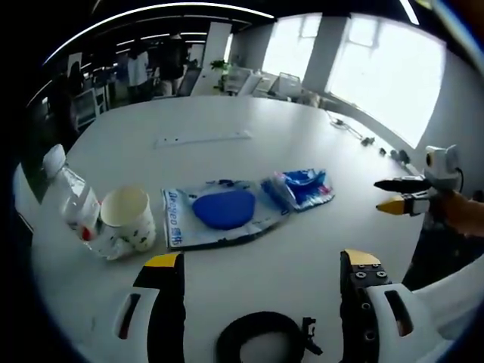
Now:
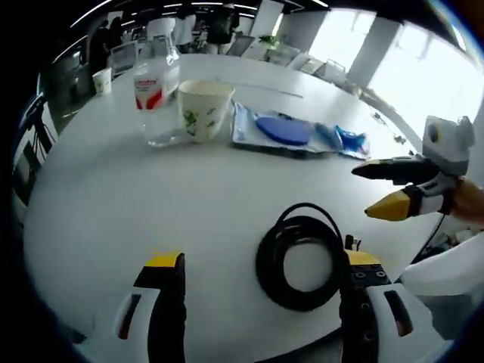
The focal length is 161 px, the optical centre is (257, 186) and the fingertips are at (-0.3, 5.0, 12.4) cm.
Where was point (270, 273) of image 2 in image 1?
out of view
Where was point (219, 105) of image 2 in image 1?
[140, 226]
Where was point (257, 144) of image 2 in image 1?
[194, 243]
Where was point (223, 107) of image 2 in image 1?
[144, 224]
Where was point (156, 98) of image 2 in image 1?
[87, 233]
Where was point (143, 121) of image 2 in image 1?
[87, 244]
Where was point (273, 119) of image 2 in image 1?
[212, 195]
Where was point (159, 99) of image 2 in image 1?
[89, 233]
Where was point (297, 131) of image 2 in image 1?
[240, 205]
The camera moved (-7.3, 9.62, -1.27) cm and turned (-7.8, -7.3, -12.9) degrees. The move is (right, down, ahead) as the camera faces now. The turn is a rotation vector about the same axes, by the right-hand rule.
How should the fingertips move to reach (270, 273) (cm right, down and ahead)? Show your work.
Same point in image 1: out of view, so can't triangulate
Depth ~ 13.7 cm
Right of the camera ~ 1.2 cm
Down from the camera ~ 8.3 cm
From the fingertips = (right, down, depth) - fingertips = (1.2, 8.3, 13.7) - (-0.3, 5.0, 12.4) = (1.5, 3.3, 1.3) cm
Between the fingers? no
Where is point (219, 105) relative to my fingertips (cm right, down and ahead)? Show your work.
Same point in image 1: (140, 226)
Lens distortion: too large to triangulate
Depth ~ 17.8 cm
Right of the camera ~ -4.7 cm
Down from the camera ~ -10.1 cm
From the fingertips = (right, down, depth) - fingertips = (-4.7, -10.1, 17.8) - (-0.3, 5.0, 12.4) = (-4.4, -15.1, 5.4) cm
Between the fingers? no
